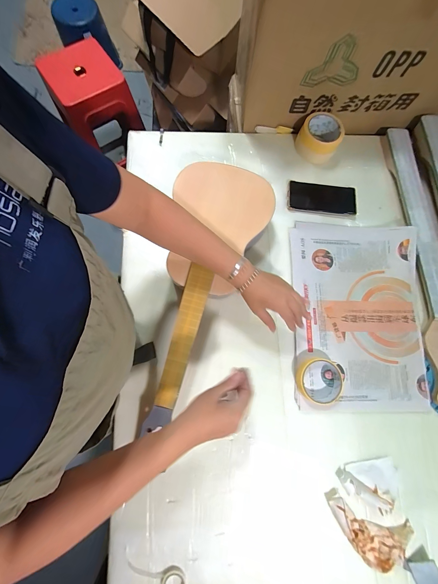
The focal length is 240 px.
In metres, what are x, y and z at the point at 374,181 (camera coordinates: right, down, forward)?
(0.372, -0.266, 0.576)

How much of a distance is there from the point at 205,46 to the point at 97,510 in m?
1.054

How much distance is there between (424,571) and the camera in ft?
1.391

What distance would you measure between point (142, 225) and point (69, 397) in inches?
9.68

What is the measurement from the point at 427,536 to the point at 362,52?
2.981 ft

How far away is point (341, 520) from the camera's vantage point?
1.395ft

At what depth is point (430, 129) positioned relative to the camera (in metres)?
0.576

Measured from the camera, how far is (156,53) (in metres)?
0.766

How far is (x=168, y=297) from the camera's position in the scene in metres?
0.505

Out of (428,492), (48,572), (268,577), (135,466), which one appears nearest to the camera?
(135,466)

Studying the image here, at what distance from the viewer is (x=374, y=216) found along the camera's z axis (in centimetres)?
56.8

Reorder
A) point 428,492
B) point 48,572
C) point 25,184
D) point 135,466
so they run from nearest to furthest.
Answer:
point 25,184
point 135,466
point 428,492
point 48,572

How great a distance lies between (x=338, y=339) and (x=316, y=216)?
283 mm

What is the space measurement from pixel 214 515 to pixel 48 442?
16.06 inches

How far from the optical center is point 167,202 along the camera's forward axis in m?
0.353

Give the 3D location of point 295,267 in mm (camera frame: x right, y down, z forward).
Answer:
(169, -55, 532)

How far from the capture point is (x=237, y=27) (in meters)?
0.655

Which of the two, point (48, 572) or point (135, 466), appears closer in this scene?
point (135, 466)

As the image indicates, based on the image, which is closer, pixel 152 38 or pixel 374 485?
pixel 374 485

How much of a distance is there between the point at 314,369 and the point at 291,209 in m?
0.358

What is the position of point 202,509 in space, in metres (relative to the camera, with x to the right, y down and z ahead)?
(-0.030, 0.396, 0.436)

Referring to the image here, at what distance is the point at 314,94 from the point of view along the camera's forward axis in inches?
20.65
